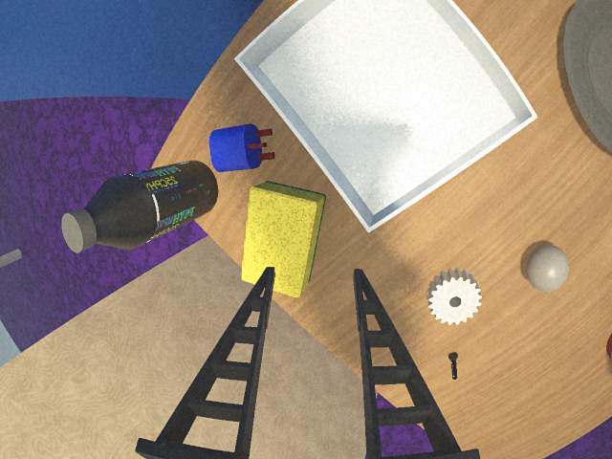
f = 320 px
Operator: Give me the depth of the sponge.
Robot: approximately 27.4 centimeters
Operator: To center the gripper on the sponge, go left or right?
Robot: left
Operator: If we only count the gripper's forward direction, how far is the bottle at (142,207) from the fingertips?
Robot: approximately 6.0 centimeters
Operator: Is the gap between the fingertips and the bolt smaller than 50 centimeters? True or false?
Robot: true
